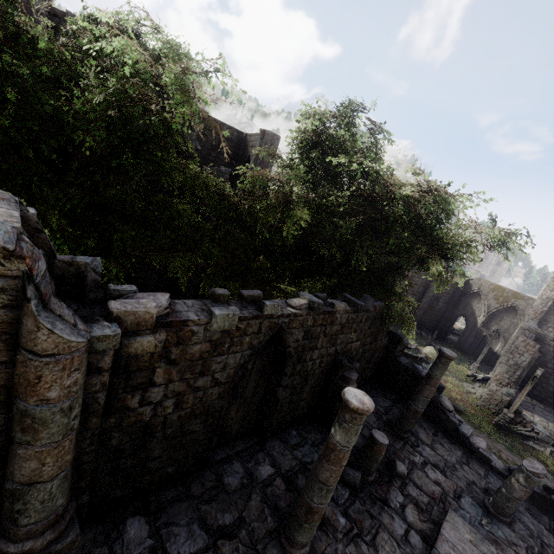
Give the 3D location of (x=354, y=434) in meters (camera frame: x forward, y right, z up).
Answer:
(5.30, 1.48, -3.02)

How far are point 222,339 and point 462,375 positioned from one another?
27.7 metres

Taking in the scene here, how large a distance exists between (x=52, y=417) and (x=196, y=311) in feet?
8.11

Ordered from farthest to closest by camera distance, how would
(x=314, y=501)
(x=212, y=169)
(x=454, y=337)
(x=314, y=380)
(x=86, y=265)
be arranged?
(x=454, y=337)
(x=212, y=169)
(x=314, y=380)
(x=314, y=501)
(x=86, y=265)

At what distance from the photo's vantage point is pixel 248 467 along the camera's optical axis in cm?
762

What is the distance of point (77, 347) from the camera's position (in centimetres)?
322

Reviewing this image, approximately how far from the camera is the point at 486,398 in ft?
67.2

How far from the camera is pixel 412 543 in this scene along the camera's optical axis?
7.27 m

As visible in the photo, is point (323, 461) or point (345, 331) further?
point (345, 331)

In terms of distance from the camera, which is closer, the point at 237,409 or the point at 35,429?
the point at 35,429

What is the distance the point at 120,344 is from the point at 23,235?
2016mm

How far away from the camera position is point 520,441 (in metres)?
17.9

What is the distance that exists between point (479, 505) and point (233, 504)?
8.58m

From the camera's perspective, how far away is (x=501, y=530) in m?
8.65

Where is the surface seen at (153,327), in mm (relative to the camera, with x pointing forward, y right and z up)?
(4457, -1985, -815)

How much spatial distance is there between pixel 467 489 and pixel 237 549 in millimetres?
8740

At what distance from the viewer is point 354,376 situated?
9.97m

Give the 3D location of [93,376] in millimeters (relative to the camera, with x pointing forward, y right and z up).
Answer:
(3805, -2515, -1361)

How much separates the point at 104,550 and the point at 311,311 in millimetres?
6349

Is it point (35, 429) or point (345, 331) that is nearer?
point (35, 429)

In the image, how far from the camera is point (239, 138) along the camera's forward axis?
26.1 metres

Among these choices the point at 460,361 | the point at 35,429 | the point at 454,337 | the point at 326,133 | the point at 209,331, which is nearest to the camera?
the point at 35,429

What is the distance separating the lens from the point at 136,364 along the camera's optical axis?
4.54m
